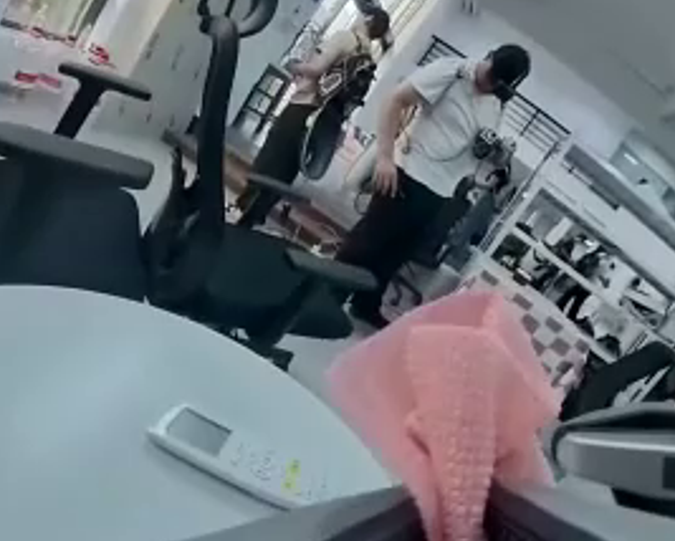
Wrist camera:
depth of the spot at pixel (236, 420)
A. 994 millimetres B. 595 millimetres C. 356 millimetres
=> C
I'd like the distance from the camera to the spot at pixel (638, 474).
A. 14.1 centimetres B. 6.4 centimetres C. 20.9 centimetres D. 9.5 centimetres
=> A
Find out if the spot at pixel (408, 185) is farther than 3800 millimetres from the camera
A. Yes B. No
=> B
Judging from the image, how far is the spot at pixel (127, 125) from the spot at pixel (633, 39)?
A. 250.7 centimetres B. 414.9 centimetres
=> B
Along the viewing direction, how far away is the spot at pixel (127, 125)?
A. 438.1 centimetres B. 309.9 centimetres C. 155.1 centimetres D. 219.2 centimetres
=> B
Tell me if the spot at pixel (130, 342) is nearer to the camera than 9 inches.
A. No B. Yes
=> A
